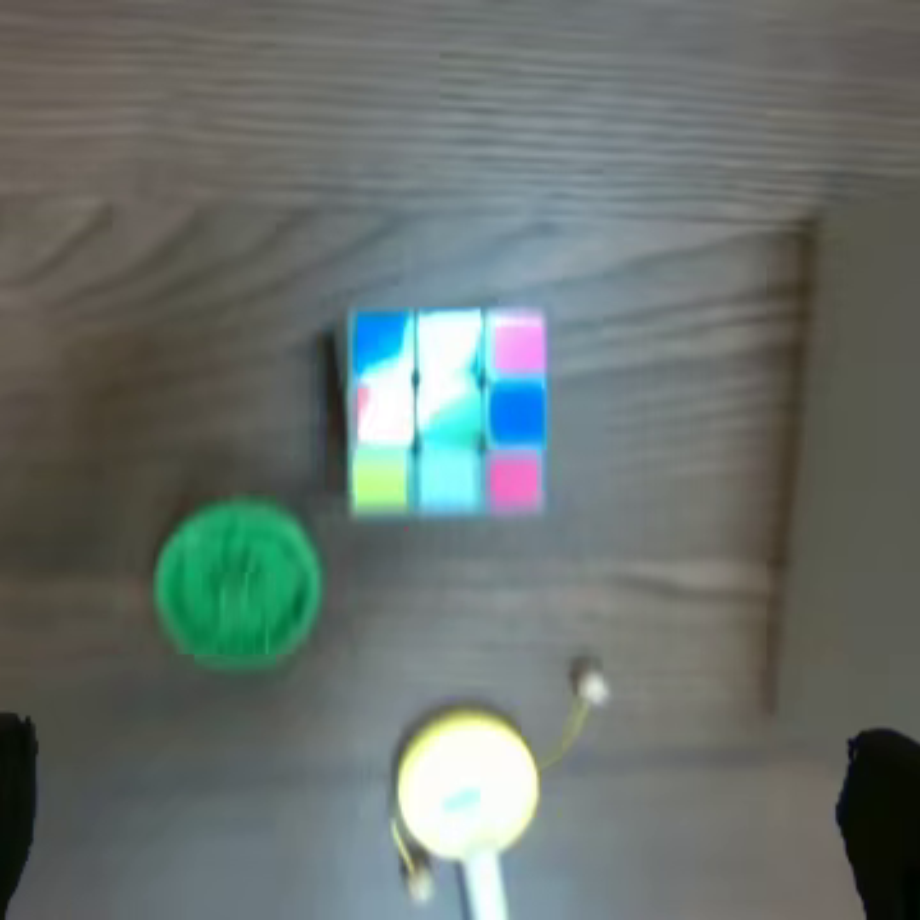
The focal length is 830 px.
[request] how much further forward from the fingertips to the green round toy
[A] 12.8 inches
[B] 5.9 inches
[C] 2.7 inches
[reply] B
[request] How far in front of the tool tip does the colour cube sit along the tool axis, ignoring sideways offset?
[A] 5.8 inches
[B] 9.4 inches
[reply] A
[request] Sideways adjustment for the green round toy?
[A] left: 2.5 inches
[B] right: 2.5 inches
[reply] A
